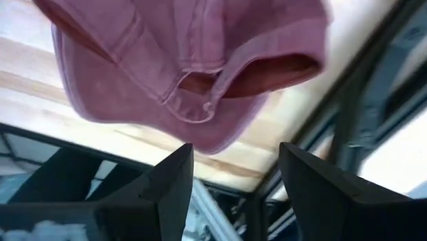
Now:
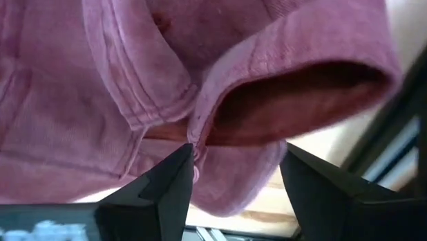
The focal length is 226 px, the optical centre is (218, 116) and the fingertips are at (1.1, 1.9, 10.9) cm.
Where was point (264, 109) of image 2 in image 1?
[261, 74]
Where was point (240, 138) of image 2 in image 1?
[244, 91]
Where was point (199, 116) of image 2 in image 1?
[227, 77]
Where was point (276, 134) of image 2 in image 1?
[265, 88]
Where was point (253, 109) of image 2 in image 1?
[255, 73]
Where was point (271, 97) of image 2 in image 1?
[267, 68]
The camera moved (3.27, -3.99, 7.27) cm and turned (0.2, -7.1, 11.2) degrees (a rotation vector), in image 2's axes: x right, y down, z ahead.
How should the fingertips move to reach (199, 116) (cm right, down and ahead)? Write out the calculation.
In image 1: (227, 77)
Lens distortion: small
Without the rotation = (227, 77) rotated by (-0.2, 7.1, -11.2) degrees = (247, 74)
Shift in x = 247 − 199 = 48 px
Pixels from centre = 247 − 218 = 29 px
Depth = (focal length × move right − pixels from centre × move ahead) ÷ shift = (226 × 3.27 − 29 × 7.27) ÷ 48 = (739.02 − 210.83) ÷ 48 = 528.19 ÷ 48 = 11.0 cm
Right of the camera = (x − centre x) × depth ÷ focal length = (199 − 218) × 11.0 ÷ 226 = -0.9 cm
Down from the camera = (y − centre y) × depth ÷ focal length = (116 − 116) × 11.0 ÷ 226 = 0.0 cm
From the fingertips = (right, down, depth) − fingertips = (-0.9, 0.0, 11.0) − (1.1, 1.9, 10.9) = (-2.0, -1.9, 0.1) cm
Would the fingertips close on that exact spot? maybe
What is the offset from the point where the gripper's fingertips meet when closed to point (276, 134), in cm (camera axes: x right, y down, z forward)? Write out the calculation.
In image 1: (265, 88)
Lens distortion: small
Without the rotation = (265, 88) rotated by (-0.2, 7.1, -11.2) degrees = (288, 76)
Shift in y = 76 − 134 = -58 px
Pixels from centre = 76 − 116 = -40 px
Depth = (focal length × move down − pixels from centre × move ahead) ÷ shift = (226 × (-3.99) − (-40) × 7.27) ÷ (-58) = (-901.74 − (-290.8)) ÷ (-58) = -610.94 ÷ (-58) = 10.5 cm
Right of the camera = (x − centre x) × depth ÷ focal length = (276 − 218) × 10.5 ÷ 226 = 2.7 cm
Down from the camera = (y − centre y) × depth ÷ focal length = (134 − 116) × 10.5 ÷ 226 = 0.8 cm
From the fingertips = (right, down, depth) − fingertips = (2.7, 0.8, 10.5) − (1.1, 1.9, 10.9) = (1.6, -1.1, -0.4) cm
Would the fingertips close on that exact spot? maybe
